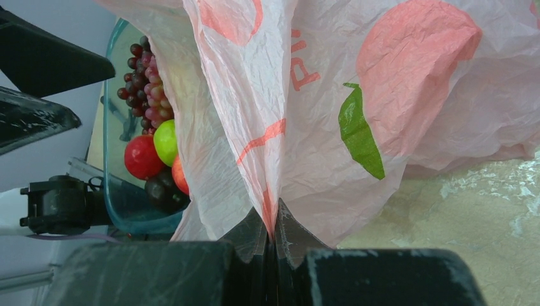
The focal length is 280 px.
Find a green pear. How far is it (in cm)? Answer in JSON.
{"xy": [165, 141], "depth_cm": 38.7}
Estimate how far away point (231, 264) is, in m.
0.036
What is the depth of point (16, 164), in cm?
62.0
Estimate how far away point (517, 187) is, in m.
0.222
